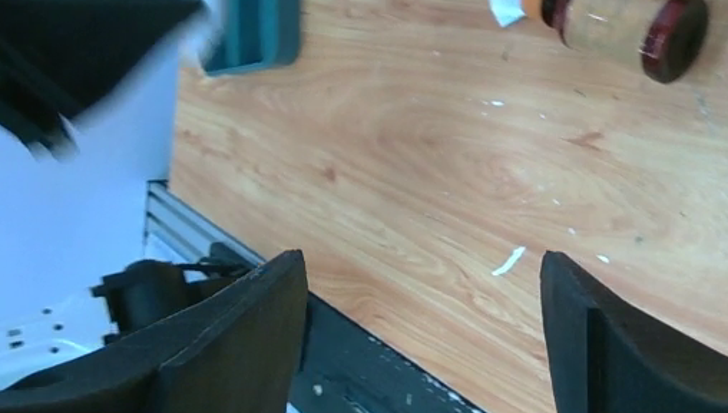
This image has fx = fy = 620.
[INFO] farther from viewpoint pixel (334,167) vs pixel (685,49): pixel (334,167)
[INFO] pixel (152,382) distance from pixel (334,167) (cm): 48.1
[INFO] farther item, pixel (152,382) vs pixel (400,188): pixel (400,188)
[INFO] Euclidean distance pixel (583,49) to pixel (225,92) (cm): 47.9
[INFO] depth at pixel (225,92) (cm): 70.8
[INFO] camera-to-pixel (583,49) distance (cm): 31.3
